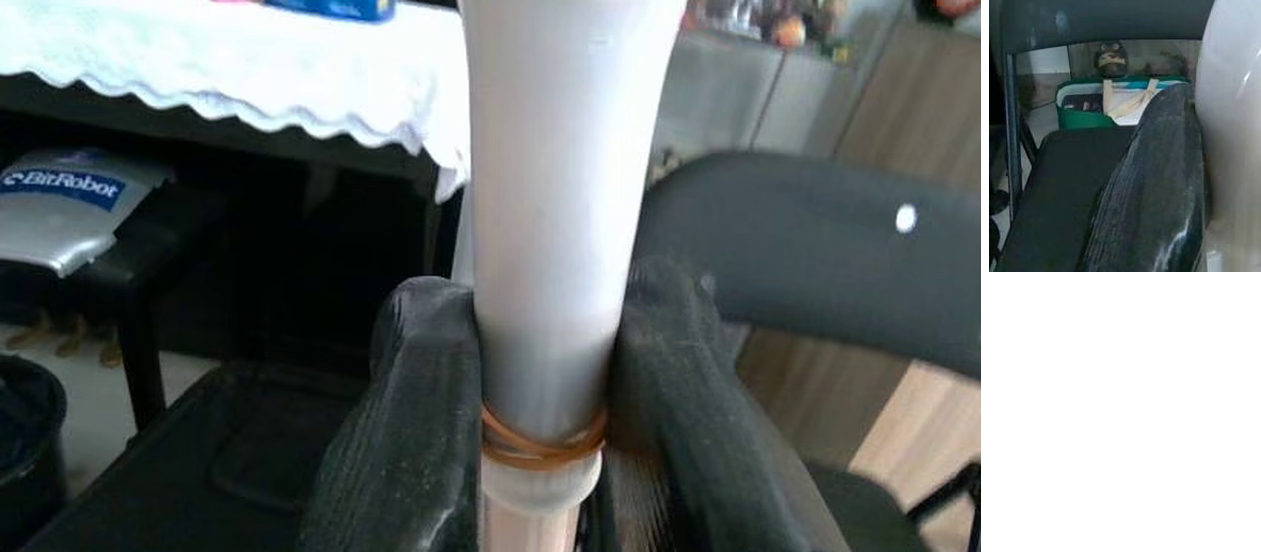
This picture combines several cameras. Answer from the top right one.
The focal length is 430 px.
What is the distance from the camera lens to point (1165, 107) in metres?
0.077

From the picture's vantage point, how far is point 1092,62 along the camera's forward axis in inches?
53.35

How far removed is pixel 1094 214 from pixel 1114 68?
1.268m

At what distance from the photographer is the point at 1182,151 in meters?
0.064

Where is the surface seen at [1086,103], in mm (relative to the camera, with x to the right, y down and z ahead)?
(-98, -89, 1157)

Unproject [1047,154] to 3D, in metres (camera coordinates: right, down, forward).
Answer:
(-0.129, 0.029, 0.760)

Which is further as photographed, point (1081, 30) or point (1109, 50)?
point (1109, 50)

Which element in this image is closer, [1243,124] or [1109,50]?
[1243,124]

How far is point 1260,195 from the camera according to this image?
0.079m

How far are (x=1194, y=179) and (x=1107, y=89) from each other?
1117mm

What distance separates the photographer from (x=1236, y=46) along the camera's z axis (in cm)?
6.5

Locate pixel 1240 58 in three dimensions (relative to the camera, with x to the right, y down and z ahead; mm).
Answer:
(18, -12, 65)

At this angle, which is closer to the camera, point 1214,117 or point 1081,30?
point 1214,117

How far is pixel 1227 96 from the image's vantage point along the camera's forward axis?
69 millimetres

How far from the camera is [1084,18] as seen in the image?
653 mm

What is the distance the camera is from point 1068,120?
42.56 inches

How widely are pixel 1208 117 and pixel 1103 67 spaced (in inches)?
49.77

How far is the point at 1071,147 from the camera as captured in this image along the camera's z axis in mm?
771

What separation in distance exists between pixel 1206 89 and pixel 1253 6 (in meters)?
0.017

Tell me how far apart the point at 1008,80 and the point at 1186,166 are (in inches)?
25.69

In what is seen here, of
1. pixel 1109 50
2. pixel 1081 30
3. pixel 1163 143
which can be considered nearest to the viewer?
pixel 1163 143

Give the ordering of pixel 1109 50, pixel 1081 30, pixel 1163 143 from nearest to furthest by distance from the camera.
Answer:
pixel 1163 143, pixel 1081 30, pixel 1109 50
